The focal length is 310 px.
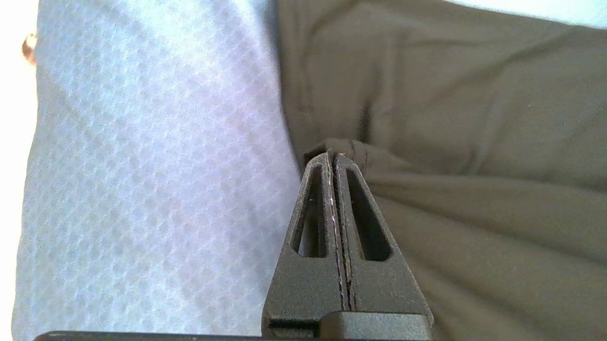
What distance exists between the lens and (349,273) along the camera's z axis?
0.08 m

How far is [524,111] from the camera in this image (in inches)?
9.14

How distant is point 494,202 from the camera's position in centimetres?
19.7

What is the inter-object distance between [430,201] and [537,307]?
8.9 centimetres

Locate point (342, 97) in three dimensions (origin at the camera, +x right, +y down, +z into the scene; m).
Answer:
(0.024, -0.047, 0.190)

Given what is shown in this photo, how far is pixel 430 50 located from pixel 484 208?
0.11m

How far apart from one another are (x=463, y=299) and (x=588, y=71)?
0.746ft

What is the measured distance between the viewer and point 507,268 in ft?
0.60

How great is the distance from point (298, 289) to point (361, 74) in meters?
0.16

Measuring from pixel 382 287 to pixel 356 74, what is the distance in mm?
151

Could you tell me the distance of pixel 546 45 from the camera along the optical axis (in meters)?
0.25

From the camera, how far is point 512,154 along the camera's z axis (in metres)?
0.22

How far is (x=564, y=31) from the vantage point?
0.26 meters

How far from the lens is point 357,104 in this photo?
0.19m

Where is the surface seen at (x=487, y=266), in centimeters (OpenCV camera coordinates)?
(10.9, 5.5, 18.2)

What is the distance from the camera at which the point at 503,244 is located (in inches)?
7.44

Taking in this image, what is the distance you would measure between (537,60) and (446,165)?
128 millimetres

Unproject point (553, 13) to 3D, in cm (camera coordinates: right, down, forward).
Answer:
(22.6, -14.6, 27.7)
